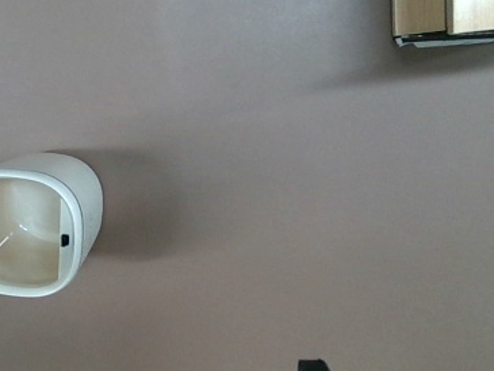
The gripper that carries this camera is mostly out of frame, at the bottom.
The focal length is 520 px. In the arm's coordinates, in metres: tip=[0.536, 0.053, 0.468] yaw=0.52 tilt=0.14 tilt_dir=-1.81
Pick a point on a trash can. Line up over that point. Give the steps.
Trash can: pixel (83, 206)
Spot straight below the gripper: (213, 130)
Error right in the picture ≈ -0.129 m
Error up in the picture ≈ -0.061 m
Picture right, in the arm's axes = (cos(yaw), sin(yaw)) = (cos(0.52), sin(0.52)) = (0.868, 0.497)
Picture up, in the arm's axes = (-sin(yaw), cos(yaw)) = (-0.497, 0.868)
Move = error right × picture right + error up × picture up = -0.129 × (0.868, 0.497) + (-0.061) × (-0.497, 0.868) = (-0.082, -0.117) m
Goal = tip + move = (0.536, 0.053) + (-0.082, -0.117) = (0.454, -0.064) m
Length of the move = √((-0.082)² + (-0.117)²) = 0.143 m
Lined up before moving (within 0.02 m)? 0.143 ≥ 0.02, so no
